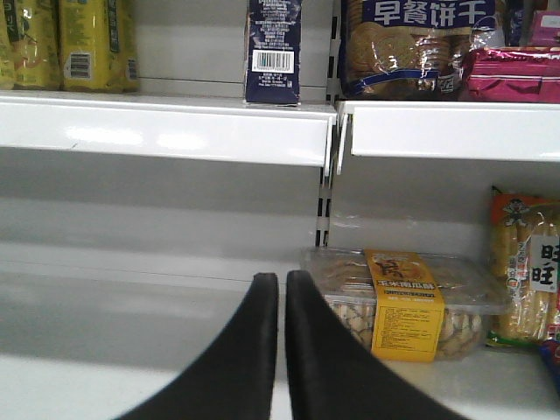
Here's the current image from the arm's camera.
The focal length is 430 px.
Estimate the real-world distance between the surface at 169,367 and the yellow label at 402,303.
The estimated distance from the yellow label at 402,303 to the surface at 169,367 is 10.6 in.

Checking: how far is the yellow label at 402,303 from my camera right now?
In camera coordinates, the yellow label at 402,303 has a depth of 18.6 in.

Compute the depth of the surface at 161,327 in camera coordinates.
The surface at 161,327 has a depth from the camera of 22.5 in.

